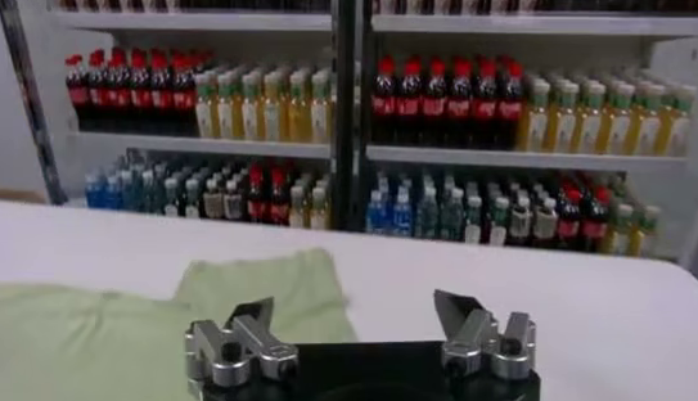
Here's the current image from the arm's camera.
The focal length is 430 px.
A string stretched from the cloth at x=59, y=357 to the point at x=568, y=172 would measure 1.42m.
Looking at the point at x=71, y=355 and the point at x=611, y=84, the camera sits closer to the point at x=71, y=355.
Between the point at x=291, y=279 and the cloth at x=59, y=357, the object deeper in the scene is the point at x=291, y=279.
